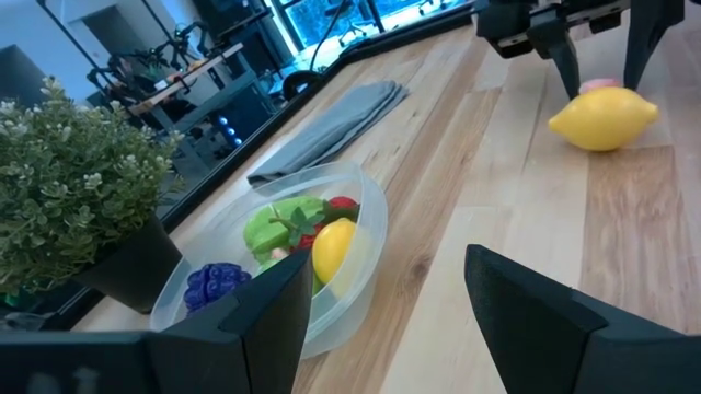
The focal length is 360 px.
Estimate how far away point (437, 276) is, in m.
0.239
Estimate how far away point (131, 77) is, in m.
3.191
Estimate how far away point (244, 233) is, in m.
0.304
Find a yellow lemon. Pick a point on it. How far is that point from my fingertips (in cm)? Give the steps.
Where the fingertips would meet: pixel (387, 262), depth ~ 11.0 cm
Yellow lemon: pixel (605, 118), depth ~ 24.0 cm
Ahead = object depth - fingertip depth = 24.0 - 11.0 = 13.0 cm
Right of the fingertips ~ 16.2 cm
Down from the fingertips ~ -7.5 cm
Distance = sqrt(ahead**2 + right**2 + down**2) = sqrt(13.0**2 + 16.2**2 + (-7.5)**2) = 22.1 cm
